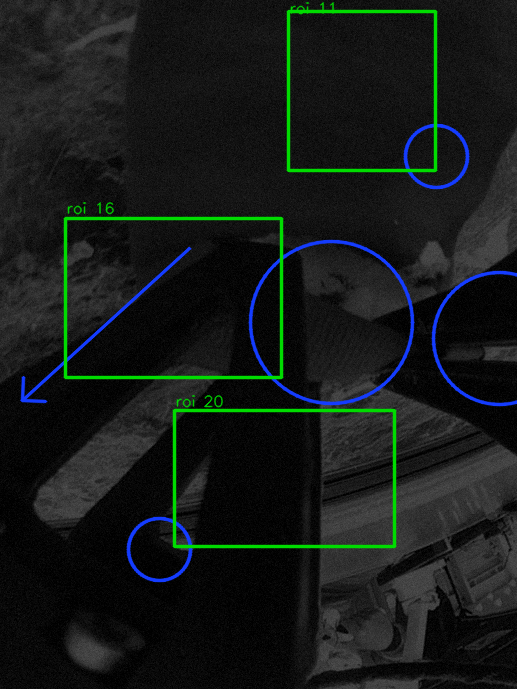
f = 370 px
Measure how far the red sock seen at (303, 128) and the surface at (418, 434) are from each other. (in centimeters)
15.8 centimeters
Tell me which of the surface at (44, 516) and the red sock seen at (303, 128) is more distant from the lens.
The surface at (44, 516)
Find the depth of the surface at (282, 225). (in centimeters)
7.7 centimeters
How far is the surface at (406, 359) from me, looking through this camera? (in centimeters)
6.8 centimeters
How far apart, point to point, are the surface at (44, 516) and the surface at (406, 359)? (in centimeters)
18.0 centimeters
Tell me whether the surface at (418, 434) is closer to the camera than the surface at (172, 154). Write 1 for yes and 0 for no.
0
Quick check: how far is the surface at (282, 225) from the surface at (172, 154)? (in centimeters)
2.8 centimeters
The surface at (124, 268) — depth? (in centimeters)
7.4 centimeters
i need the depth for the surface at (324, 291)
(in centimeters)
8.7 centimeters
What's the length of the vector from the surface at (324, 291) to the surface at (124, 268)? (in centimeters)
4.7 centimeters
